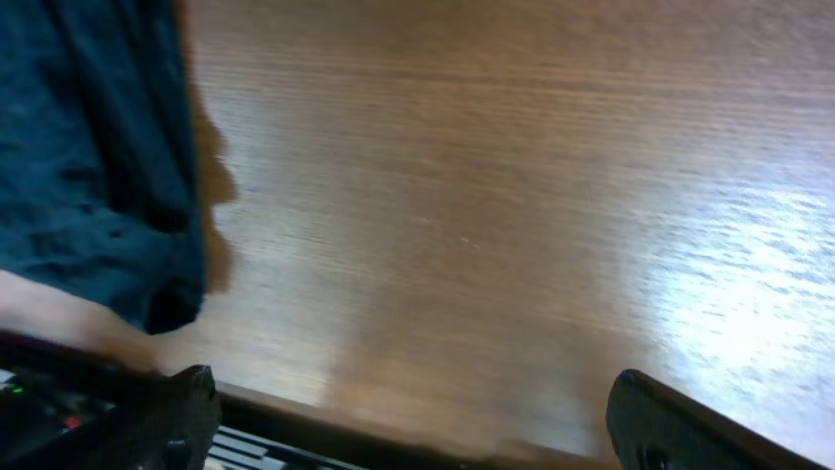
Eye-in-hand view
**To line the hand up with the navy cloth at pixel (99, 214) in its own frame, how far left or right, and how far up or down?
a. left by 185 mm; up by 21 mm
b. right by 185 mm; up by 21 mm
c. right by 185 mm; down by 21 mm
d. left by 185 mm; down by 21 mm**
d

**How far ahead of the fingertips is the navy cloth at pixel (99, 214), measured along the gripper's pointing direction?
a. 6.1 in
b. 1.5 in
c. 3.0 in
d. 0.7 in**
a

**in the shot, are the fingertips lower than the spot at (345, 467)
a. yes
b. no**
b

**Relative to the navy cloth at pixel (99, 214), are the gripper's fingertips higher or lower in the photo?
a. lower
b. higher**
a

